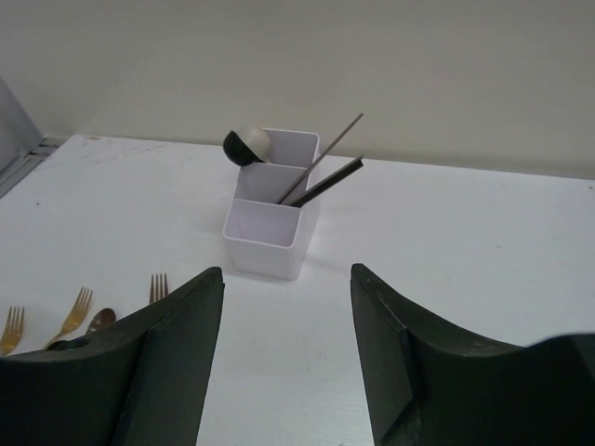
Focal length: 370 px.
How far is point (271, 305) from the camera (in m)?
0.466
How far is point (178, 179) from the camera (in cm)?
65.1
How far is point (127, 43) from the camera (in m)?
0.598
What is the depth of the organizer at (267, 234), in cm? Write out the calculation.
True span ~ 19.5 cm
Opposite edges: (256, 272), (296, 132)
Span in pixels = sqrt((296 - 256)**2 + (272 - 132)**2) = 146 px
Depth = focal length * true span / span in pixels = 370 * 19.5 / 146 = 49.4 cm
